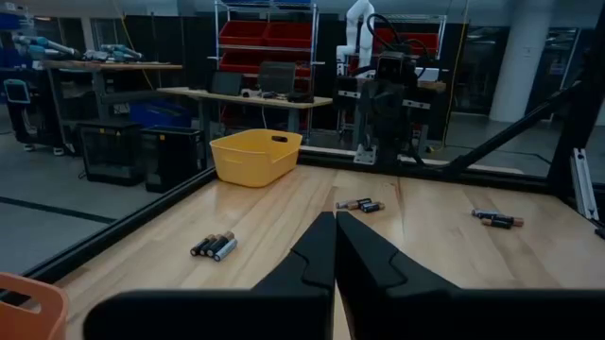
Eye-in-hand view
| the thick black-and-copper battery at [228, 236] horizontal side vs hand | Left. |
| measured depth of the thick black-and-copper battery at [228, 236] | 17 in. |
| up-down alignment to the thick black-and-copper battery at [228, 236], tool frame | Down: 7 in. |
